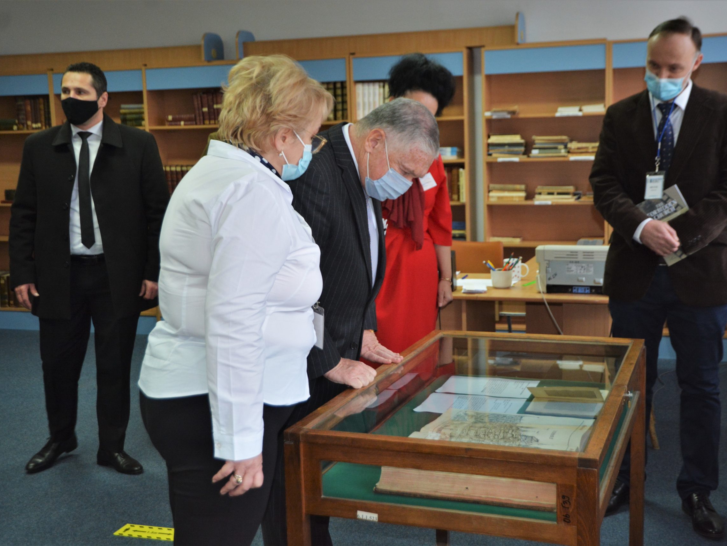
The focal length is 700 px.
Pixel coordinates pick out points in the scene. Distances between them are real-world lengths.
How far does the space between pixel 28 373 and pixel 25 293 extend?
230 centimetres

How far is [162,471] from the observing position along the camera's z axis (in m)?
3.29

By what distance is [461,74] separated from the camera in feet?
18.4

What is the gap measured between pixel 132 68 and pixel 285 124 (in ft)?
18.0

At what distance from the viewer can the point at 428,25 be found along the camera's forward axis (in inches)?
238

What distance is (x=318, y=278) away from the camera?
1.45 metres

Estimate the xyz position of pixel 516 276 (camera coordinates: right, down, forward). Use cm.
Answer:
(86, 2, 392)

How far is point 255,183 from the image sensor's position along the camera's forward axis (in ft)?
4.13

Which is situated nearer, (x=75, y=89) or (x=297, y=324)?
(x=297, y=324)

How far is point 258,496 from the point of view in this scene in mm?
1418

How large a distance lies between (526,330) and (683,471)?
4.86 ft

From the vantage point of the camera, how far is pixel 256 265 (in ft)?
4.06

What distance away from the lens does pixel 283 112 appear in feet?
4.47

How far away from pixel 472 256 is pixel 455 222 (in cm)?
147

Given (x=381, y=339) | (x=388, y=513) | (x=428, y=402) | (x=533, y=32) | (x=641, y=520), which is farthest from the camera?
(x=533, y=32)

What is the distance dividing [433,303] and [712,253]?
1081 mm

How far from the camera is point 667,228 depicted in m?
2.40

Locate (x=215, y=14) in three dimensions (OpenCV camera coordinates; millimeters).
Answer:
(-1369, -2390, 6506)

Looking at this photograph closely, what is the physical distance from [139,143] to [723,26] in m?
4.47

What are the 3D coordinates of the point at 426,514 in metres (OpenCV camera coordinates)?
(0.11, 0.44, 1.27)

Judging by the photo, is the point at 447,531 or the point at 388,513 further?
the point at 447,531

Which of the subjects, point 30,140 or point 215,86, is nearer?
point 30,140

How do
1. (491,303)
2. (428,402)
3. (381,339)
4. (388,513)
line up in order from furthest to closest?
(491,303)
(381,339)
(428,402)
(388,513)
